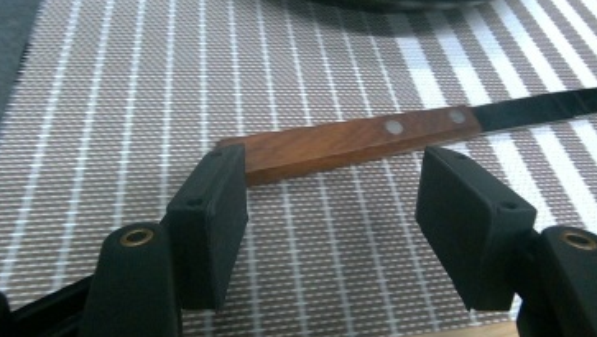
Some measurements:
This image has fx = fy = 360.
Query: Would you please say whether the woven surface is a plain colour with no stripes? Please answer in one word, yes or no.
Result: No
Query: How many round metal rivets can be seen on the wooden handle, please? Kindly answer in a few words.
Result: Two rivets
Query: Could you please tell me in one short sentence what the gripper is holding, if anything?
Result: The gripper's jaws are open and do not appear to be holding anything.
Query: Let me know the depth of the wooden-handled knife seen at x=413, y=129.
Result: 0.124 meters
Query: Estimate how far from the lens the point at x=513, y=5 is.
Result: 0.198 meters
Query: How far away does the point at x=115, y=104 sit from the point where this was shot?
Result: 0.125 meters
